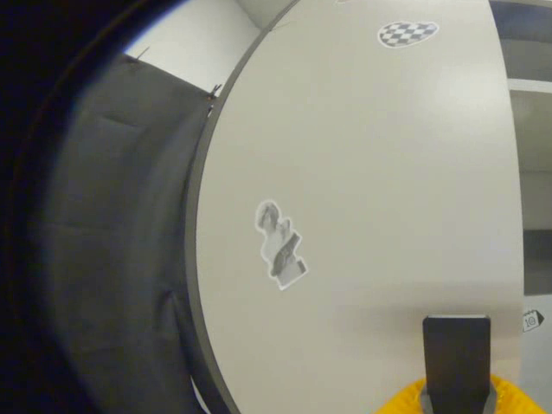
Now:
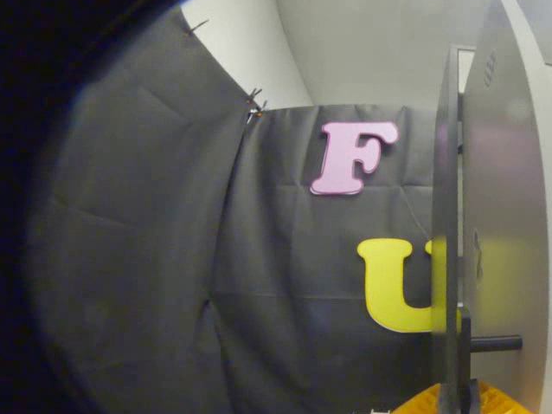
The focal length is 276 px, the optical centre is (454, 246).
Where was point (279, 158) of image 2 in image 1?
hidden
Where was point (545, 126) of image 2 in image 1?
moved
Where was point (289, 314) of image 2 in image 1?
hidden
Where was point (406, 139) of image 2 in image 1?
hidden
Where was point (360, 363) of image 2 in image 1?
hidden
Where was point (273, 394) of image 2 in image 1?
hidden
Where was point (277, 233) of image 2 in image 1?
hidden
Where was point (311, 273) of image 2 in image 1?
hidden
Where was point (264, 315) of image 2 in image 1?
hidden
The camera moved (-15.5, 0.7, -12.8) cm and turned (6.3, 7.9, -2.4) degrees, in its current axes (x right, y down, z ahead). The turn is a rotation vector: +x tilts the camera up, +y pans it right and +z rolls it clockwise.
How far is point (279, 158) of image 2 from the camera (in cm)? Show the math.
Match in image 1: hidden, so can't triangulate
Estimated depth ~ 54.1 cm
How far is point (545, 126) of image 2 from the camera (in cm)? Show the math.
Match in image 1: it moved, so can't triangulate
Estimated depth ~ 11.7 cm
